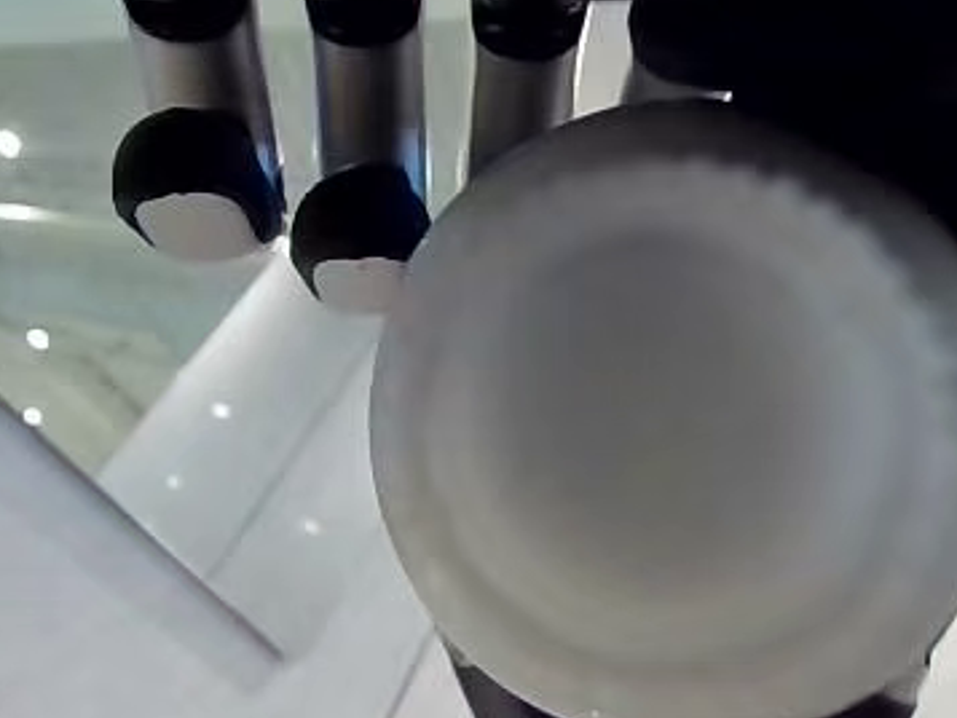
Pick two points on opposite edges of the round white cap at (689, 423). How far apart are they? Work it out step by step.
True size ≈ 5.9 cm
Opposite edges: (564, 716), (807, 150)
Size in the image = √((807 - 564)² + (716 - 150)²) = 616 px
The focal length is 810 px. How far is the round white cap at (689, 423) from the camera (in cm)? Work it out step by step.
Distance = focal length × true size / size in the image = 810 × 5.9 / 616 = 7.8 cm
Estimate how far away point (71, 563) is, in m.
0.473
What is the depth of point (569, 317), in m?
0.076
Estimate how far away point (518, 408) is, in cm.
7.9
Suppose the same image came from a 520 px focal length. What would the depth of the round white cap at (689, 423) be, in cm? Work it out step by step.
Distance = focal length × true size / size in the image = 520 × 5.9 / 616 = 5.0 cm
